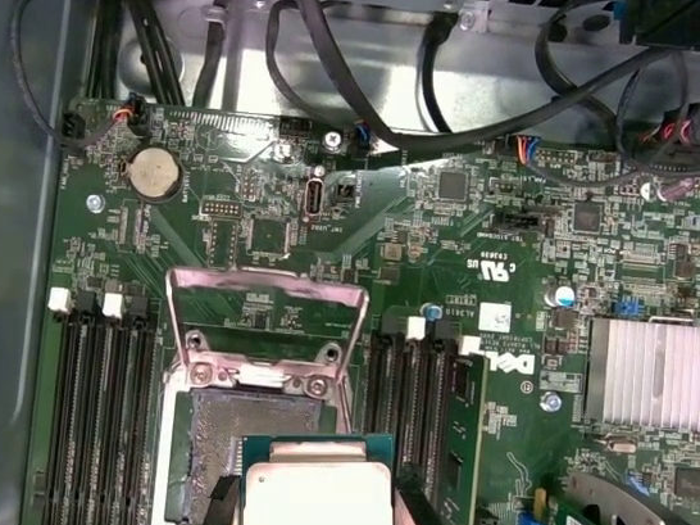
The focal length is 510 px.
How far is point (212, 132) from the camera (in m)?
0.211
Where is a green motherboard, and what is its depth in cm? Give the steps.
Position in the image: (467, 250)
Endpoints: (42, 340), (590, 340)
Apparent size = 590 − 42 = 548 px
Actual size ≈ 22.6 cm
Depth = focal length × actual size ÷ apparent size = 510 × 22.6 ÷ 548 = 21.0 cm
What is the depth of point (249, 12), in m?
0.227
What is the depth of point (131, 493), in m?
0.204
